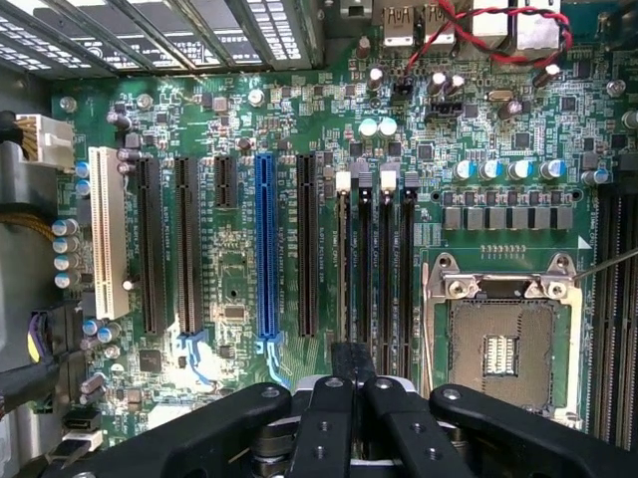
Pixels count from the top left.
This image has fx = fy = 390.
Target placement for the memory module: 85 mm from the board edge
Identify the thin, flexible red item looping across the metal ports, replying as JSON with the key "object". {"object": "wire"}
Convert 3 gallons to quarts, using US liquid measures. Three US gallons equal 12 US quarts.
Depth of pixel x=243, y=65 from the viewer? 0.189 meters
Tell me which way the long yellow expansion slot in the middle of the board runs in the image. The long slot in the middle of the board is blue, not yellow, and it runs vertically in the image.
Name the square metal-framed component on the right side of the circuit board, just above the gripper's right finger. CPU socket
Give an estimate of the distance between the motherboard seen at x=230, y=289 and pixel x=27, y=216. 0.106 meters
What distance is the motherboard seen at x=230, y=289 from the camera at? 0.203 meters
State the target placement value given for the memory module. The target placement for the memory module is 85 mm from the board edge.
